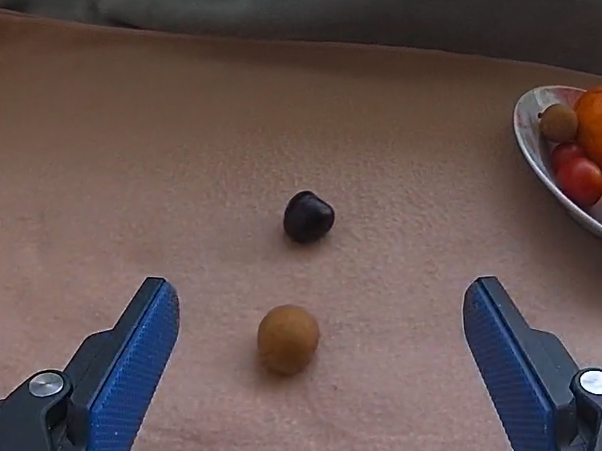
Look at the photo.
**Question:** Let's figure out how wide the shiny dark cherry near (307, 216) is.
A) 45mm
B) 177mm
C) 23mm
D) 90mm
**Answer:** C

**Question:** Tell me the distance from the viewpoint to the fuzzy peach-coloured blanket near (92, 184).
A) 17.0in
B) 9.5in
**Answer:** B

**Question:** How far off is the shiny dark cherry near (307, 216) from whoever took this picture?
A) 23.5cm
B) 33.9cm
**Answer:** A

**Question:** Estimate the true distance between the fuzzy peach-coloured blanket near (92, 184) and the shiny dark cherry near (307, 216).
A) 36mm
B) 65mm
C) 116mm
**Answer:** C

